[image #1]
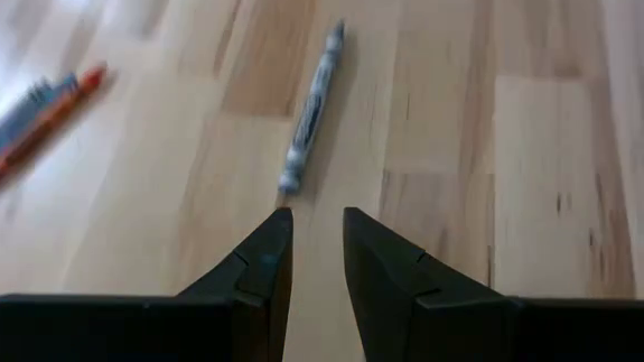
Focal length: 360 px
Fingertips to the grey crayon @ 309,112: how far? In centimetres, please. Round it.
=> 7 cm
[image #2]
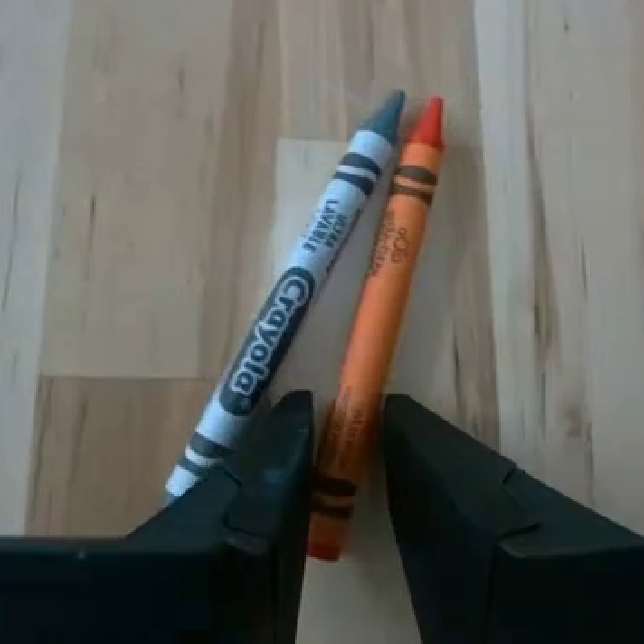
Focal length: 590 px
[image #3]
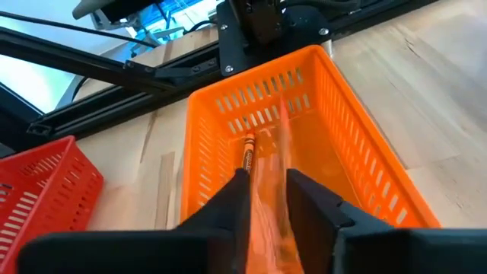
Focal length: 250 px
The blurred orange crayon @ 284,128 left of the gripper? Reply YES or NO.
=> NO
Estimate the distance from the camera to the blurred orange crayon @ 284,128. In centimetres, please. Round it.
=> 22 cm
